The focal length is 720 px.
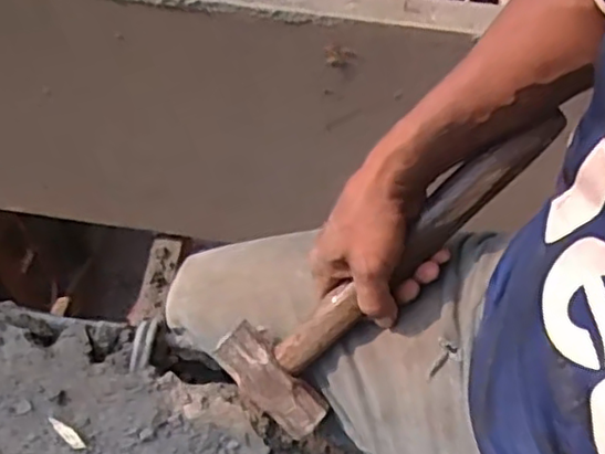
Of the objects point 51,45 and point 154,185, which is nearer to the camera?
point 51,45

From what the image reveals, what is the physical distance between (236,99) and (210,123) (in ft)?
0.211

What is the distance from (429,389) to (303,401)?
0.097 metres

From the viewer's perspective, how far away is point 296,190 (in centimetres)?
96.4

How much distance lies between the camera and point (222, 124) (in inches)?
37.55

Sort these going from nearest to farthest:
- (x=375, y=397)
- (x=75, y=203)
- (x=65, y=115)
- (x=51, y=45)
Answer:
1. (x=375, y=397)
2. (x=51, y=45)
3. (x=65, y=115)
4. (x=75, y=203)

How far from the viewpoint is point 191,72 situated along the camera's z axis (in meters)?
0.898

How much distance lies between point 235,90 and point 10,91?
31.4 centimetres

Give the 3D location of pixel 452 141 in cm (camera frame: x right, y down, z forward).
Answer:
(10.4, -5.9, 49.3)

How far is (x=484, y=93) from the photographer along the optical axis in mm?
474

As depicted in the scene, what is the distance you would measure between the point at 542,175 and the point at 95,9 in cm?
55.5

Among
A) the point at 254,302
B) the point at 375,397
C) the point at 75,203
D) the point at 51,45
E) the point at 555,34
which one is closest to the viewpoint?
the point at 555,34

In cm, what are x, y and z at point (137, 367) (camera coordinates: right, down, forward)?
(-14.3, 12.2, 62.2)

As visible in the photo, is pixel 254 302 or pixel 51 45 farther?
pixel 51 45

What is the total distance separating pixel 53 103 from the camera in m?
0.963

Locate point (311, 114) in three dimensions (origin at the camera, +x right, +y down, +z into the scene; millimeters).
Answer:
(11, -139, 883)

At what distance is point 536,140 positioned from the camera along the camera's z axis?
0.502 m

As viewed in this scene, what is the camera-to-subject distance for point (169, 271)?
108.8cm

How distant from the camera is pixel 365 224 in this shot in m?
0.494

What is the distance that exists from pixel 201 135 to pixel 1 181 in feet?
1.097

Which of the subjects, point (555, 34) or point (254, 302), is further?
point (254, 302)

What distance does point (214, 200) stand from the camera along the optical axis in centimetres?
104.6

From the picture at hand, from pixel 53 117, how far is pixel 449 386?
70.2 cm
